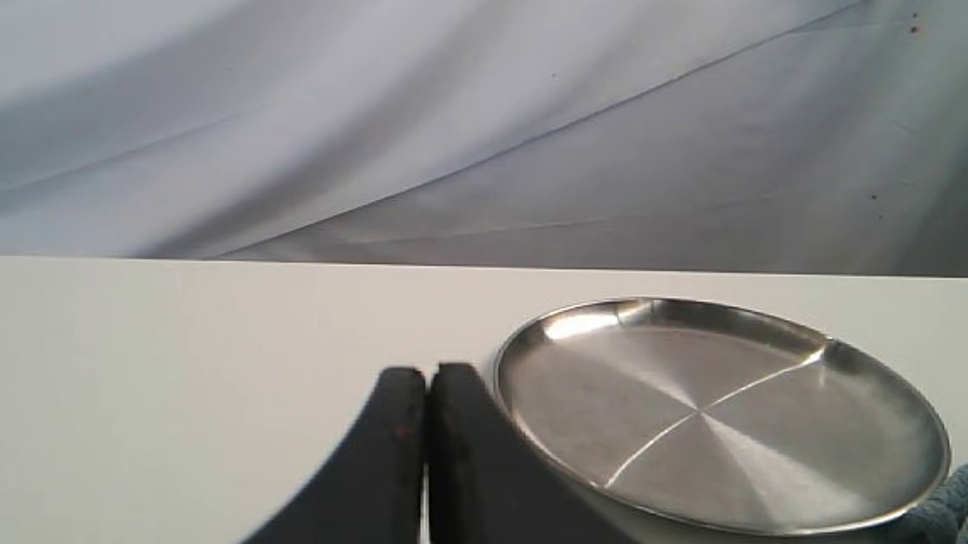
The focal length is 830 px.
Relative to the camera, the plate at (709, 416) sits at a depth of 479mm.
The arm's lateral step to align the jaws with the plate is 162mm right.
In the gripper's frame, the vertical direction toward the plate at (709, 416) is down.
